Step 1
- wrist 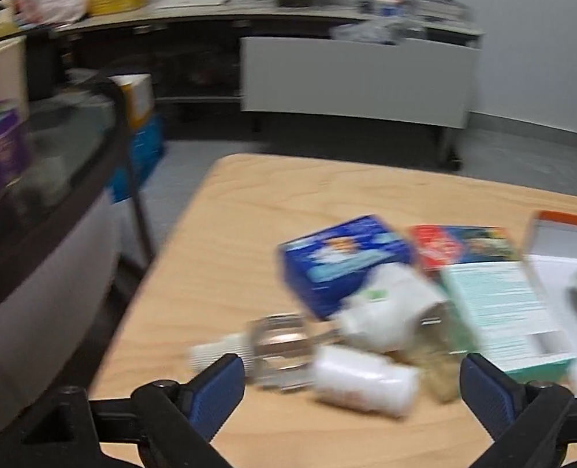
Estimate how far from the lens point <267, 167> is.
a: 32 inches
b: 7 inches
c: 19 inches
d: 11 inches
c: 19 inches

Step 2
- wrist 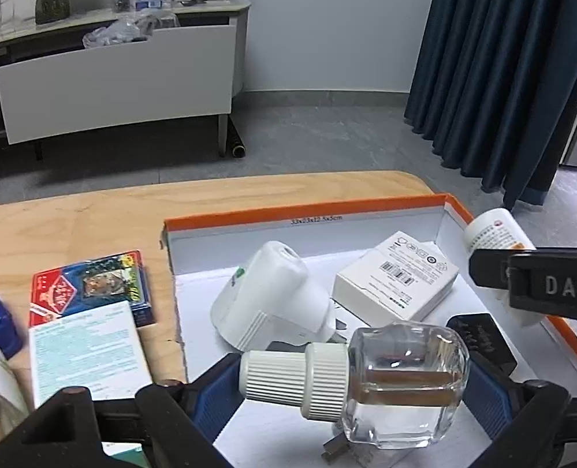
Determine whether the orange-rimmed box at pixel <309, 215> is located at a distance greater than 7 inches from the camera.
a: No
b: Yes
b: Yes

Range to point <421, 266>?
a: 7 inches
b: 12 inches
b: 12 inches

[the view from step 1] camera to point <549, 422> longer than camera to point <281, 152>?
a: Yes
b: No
b: No

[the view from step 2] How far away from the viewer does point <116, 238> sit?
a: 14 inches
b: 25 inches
a: 14 inches

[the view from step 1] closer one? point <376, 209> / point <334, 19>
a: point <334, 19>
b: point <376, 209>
b: point <376, 209>

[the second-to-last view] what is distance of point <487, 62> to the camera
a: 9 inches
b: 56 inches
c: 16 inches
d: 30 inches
b: 56 inches

